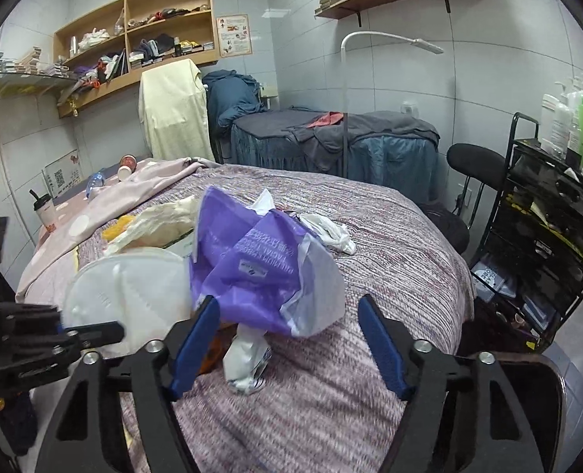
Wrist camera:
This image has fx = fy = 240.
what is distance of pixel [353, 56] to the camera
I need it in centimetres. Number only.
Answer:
125.4
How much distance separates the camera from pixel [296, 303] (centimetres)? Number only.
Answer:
15.4
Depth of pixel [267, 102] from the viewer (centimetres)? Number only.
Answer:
252.2
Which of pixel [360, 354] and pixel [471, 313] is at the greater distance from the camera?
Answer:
pixel [471, 313]
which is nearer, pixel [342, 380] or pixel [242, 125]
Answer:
pixel [342, 380]
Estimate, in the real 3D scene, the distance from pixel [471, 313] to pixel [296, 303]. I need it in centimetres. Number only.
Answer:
28.8
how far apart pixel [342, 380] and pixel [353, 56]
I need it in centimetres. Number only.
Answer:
177.6
